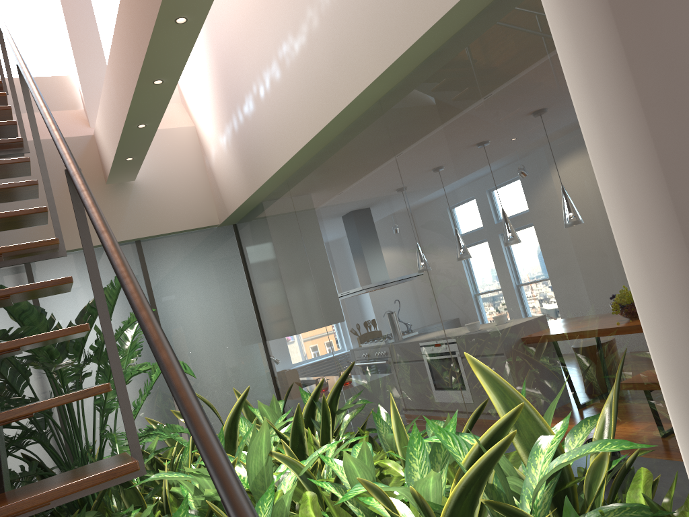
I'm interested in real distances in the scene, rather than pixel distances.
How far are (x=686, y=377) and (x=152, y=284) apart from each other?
422 cm

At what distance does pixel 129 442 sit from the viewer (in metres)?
1.31

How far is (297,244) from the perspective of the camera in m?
3.86

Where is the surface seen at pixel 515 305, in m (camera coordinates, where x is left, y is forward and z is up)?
(-0.65, 2.26, -0.18)

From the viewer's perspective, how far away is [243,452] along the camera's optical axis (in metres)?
3.43

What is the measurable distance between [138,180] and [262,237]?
1.04 metres

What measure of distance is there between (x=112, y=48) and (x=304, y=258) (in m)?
1.63

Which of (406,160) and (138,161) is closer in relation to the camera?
(406,160)

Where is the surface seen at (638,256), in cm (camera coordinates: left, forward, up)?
(-35, 71, 0)

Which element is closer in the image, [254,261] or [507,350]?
[507,350]

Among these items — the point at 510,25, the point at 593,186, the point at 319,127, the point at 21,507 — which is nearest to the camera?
the point at 21,507

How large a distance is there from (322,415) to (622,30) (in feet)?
7.87

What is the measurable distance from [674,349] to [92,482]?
1.07 meters

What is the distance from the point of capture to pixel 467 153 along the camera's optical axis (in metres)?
2.32

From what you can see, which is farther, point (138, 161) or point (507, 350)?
point (138, 161)

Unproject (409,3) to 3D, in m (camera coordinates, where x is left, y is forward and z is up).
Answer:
(-0.24, 2.22, 0.95)

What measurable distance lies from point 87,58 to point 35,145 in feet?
9.32

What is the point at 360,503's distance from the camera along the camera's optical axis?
205 centimetres

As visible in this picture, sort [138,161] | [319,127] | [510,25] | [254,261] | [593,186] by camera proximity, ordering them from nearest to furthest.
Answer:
1. [593,186]
2. [510,25]
3. [319,127]
4. [138,161]
5. [254,261]

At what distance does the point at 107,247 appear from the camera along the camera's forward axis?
3.36 ft

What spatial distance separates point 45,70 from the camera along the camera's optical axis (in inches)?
224

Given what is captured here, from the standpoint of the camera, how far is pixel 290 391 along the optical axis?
4.36m

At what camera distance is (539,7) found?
1903 mm
